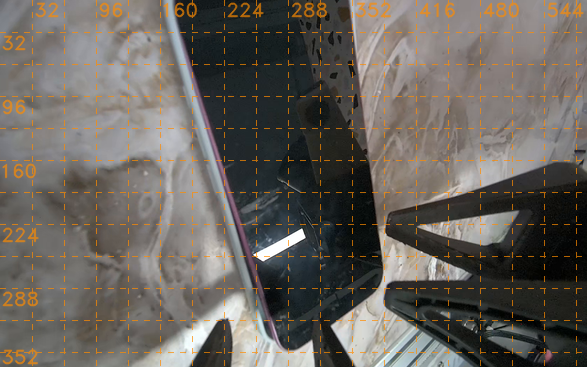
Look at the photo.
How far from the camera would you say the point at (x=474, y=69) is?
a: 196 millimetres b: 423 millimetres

a: 196 millimetres

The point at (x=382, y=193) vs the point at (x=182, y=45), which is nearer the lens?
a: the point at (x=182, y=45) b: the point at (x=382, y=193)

a: the point at (x=182, y=45)

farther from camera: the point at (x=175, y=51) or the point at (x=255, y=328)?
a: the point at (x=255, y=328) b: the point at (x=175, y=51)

a: the point at (x=255, y=328)

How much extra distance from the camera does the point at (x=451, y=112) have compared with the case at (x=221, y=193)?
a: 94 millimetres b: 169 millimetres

a: 94 millimetres

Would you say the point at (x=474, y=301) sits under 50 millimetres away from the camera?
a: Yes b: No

b: No

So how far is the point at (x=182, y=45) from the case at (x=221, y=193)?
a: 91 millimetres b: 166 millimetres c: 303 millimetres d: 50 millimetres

d: 50 millimetres

